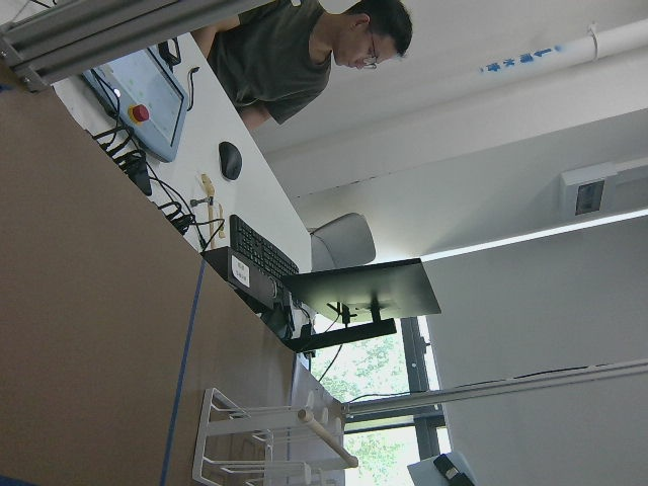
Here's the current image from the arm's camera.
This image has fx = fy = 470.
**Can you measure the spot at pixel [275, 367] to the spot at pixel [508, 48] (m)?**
Around 2.314 m.

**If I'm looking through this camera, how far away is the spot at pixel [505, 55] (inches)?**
Around 99.9 in.

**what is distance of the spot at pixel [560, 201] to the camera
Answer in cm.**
Around 252.2 cm.

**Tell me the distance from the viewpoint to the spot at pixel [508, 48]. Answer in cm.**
Around 254.7 cm.

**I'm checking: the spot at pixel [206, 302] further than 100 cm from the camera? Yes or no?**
No.

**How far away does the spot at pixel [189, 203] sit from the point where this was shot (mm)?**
Around 1020 mm.

